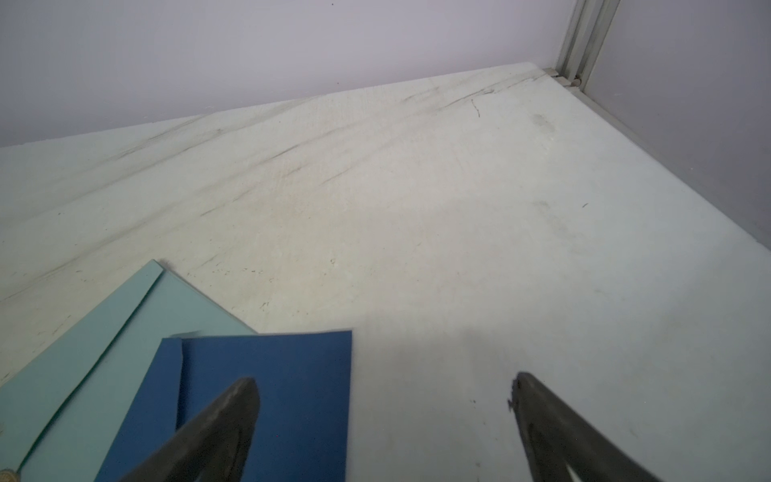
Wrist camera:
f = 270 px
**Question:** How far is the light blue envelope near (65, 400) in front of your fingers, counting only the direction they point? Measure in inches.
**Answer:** 1.1 in

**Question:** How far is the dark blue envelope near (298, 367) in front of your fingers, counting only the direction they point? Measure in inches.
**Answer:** 1.4 in

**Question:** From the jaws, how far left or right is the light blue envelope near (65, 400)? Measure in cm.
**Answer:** left by 16.8 cm

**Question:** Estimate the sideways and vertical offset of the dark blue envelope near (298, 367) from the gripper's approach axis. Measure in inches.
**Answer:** left by 1.8 in, then down by 1.4 in

